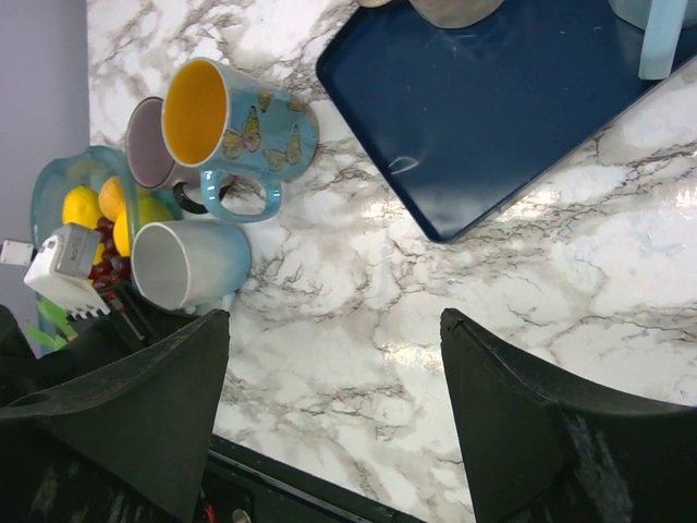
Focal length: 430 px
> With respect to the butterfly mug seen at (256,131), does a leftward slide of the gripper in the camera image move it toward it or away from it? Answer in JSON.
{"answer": "toward it"}
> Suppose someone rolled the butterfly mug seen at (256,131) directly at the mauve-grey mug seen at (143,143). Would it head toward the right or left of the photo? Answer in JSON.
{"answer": "left"}
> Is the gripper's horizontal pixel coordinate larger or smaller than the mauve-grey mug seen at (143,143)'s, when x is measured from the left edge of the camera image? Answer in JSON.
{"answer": "larger"}
